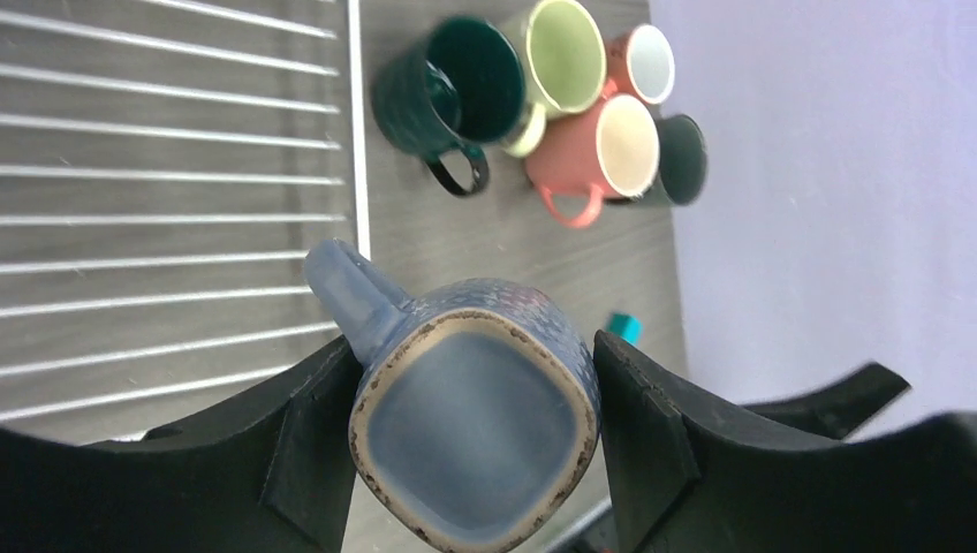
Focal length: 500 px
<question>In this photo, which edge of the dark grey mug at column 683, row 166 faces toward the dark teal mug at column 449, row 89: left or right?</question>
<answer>left</answer>
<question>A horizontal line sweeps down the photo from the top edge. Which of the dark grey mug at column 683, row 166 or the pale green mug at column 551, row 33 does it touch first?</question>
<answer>the pale green mug</answer>
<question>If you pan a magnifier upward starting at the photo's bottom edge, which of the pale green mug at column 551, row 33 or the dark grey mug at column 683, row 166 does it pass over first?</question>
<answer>the dark grey mug</answer>
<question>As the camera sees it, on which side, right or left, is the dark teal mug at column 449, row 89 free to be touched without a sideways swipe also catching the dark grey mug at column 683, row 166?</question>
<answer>left</answer>
